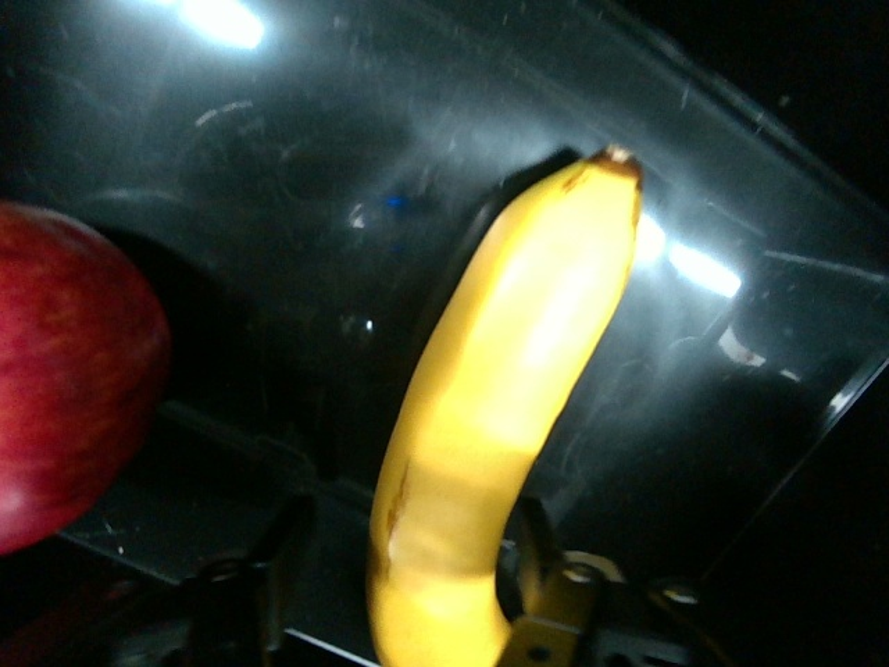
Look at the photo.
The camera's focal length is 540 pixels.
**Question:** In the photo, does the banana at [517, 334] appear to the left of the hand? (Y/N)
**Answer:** N.

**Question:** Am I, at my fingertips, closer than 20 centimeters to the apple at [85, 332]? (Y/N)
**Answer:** Y.

